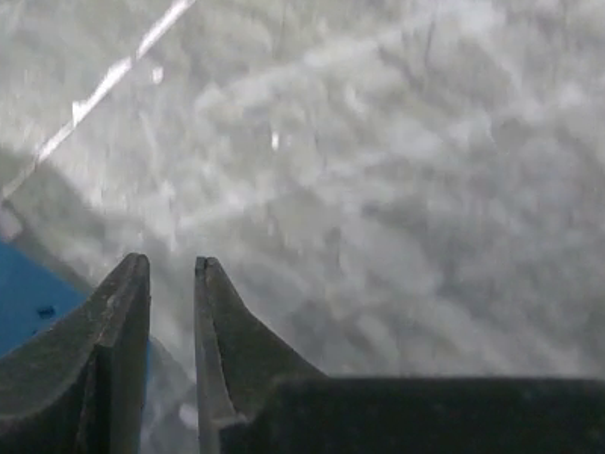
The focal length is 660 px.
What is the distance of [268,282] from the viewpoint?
180 mm

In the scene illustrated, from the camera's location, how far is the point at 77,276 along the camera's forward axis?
0.184 metres

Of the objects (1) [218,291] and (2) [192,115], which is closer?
(1) [218,291]

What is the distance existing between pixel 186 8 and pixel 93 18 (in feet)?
0.088

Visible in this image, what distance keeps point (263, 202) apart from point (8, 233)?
7.7 cm

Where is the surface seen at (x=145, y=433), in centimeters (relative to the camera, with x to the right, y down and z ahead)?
(-4.6, 6.0, 19.0)

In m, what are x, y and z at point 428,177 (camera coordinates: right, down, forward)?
(0.031, -0.013, 0.173)

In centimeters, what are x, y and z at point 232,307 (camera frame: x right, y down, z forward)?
(-1.2, 1.3, 11.0)

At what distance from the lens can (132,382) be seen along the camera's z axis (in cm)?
11.3

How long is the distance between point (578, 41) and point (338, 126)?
0.059 m

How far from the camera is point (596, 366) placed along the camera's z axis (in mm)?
178

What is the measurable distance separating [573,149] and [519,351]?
5.2cm

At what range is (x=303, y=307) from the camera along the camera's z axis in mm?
181

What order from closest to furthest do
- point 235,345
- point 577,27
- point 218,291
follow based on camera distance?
point 235,345 < point 218,291 < point 577,27

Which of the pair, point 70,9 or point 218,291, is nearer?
point 218,291

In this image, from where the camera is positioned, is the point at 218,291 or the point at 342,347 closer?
the point at 218,291

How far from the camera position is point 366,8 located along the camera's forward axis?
167mm

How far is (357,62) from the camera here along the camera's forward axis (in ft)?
0.555

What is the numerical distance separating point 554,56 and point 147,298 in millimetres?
112

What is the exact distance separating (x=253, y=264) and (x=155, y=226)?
0.029 m

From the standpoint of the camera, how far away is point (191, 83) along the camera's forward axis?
0.566 feet

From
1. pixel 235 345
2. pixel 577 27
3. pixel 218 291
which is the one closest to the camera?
pixel 235 345

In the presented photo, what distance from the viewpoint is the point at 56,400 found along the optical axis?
0.066 metres
